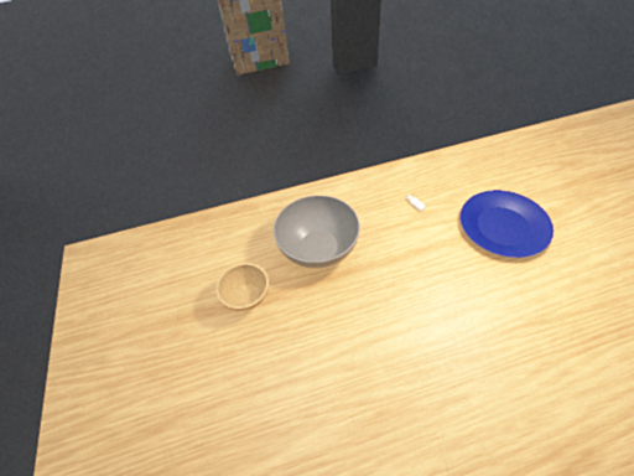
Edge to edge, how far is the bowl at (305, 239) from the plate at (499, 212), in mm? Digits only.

231

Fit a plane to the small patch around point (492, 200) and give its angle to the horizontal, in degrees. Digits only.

20

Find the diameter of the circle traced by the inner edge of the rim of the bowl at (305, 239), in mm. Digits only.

175

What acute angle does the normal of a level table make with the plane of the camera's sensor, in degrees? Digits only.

52

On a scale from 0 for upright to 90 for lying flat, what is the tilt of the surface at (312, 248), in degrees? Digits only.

90

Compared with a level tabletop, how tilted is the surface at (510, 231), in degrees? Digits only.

0

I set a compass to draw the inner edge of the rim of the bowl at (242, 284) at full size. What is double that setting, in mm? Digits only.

94

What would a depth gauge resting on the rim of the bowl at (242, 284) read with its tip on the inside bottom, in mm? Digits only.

40

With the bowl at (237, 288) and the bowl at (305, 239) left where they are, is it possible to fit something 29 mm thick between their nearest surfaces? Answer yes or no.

yes

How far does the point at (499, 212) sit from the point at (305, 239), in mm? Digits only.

446

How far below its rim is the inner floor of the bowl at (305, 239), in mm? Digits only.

67

